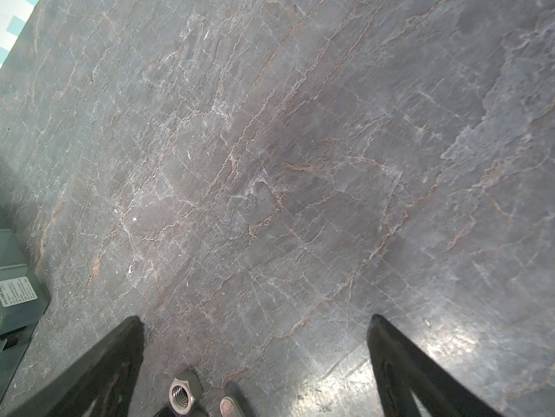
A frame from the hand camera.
If only the left half of the picture were kept, would the silver nut at pixel <185, 391> be cropped out?
A. yes B. no
B. no
After a quarter turn to the right, which edge would the silver nut at pixel <185, 391> be closer to, the bottom or top?
A. top B. bottom
A. top
